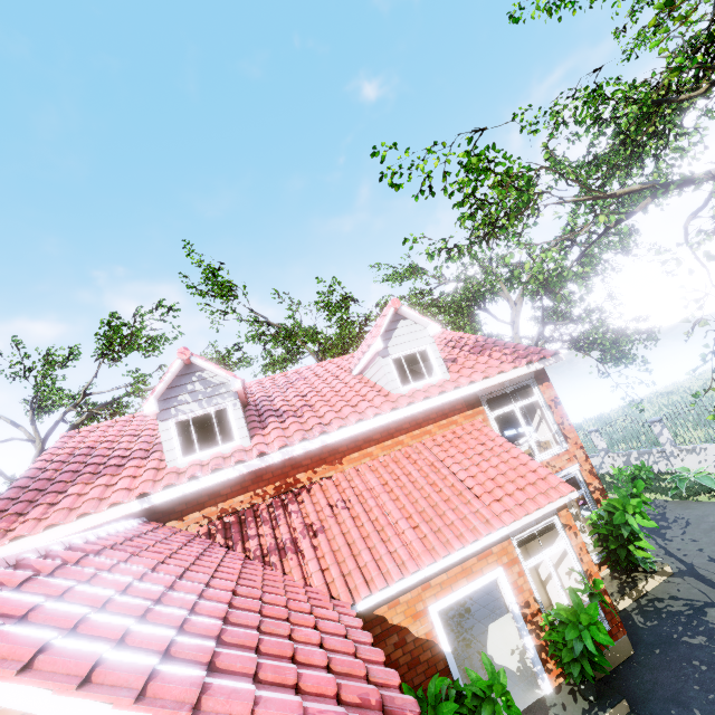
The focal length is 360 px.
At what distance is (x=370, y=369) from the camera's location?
11539 mm

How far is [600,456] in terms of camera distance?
18953mm

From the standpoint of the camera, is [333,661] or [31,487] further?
[31,487]

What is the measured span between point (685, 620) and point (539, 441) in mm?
5382

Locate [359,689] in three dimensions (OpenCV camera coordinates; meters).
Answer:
(0.02, 3.08, 3.31)

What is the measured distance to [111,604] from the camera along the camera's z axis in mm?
3475

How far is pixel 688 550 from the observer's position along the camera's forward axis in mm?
10133

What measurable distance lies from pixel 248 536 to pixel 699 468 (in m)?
16.5

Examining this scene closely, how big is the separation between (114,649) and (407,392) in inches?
327

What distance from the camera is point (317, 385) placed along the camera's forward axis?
12227 mm

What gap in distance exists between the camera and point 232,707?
2564mm

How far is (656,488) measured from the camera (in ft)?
49.1

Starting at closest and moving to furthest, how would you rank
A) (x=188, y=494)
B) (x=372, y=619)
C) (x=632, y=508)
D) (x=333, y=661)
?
(x=333, y=661) → (x=372, y=619) → (x=188, y=494) → (x=632, y=508)

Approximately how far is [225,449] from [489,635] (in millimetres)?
8150

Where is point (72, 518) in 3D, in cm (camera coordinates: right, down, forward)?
(-573, 324, 717)

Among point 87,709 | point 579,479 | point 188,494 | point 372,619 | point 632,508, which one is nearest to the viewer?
point 87,709

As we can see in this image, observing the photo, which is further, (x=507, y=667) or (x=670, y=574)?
(x=670, y=574)

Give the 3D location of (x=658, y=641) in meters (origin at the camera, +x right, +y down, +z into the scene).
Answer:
(6.27, 5.92, 7.44)

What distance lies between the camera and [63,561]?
4.30 meters

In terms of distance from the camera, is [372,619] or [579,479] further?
[579,479]

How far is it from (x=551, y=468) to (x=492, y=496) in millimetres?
3866

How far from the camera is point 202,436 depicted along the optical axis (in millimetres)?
14938

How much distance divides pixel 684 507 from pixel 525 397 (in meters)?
6.78
